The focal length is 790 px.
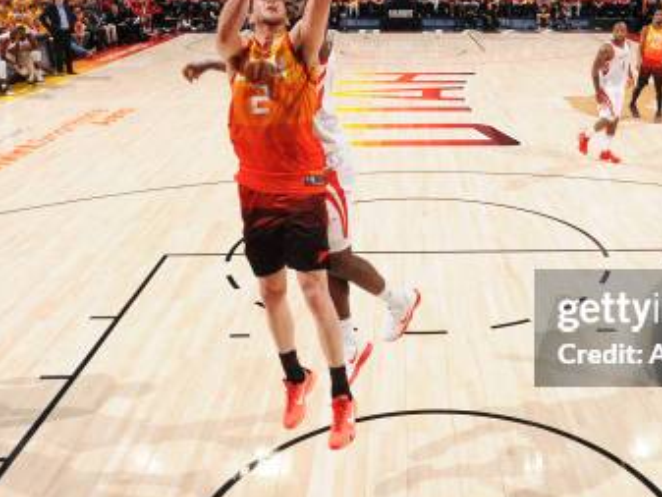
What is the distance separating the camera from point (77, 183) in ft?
29.6

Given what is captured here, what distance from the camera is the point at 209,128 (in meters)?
11.7

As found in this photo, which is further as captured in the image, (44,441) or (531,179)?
(531,179)

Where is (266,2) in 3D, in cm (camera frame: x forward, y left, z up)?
(361, 29, 112)

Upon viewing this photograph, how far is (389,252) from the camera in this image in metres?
6.60

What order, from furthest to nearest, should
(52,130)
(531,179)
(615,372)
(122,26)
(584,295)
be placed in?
1. (122,26)
2. (52,130)
3. (531,179)
4. (584,295)
5. (615,372)

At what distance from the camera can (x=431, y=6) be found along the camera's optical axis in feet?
86.1

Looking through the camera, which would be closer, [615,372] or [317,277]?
[317,277]

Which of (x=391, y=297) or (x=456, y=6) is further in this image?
(x=456, y=6)

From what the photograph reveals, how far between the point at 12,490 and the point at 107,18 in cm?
2024

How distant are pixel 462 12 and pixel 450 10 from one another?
1.36 ft

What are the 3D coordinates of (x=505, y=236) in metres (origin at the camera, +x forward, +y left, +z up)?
(6.85, -1.54, 0.10)

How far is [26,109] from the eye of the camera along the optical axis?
13438mm

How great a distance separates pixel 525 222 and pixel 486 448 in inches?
139

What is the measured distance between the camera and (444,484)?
3735mm

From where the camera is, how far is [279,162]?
3730 mm

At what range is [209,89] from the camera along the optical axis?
15.2 meters

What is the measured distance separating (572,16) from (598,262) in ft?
70.0

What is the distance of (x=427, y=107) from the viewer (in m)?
12.8

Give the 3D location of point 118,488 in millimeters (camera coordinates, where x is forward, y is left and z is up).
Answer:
(3938, 973, -1110)

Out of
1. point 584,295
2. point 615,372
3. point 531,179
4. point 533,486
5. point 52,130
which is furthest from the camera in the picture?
point 52,130

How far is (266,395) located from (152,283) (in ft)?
6.49

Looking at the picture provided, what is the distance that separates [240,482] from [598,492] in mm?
1659
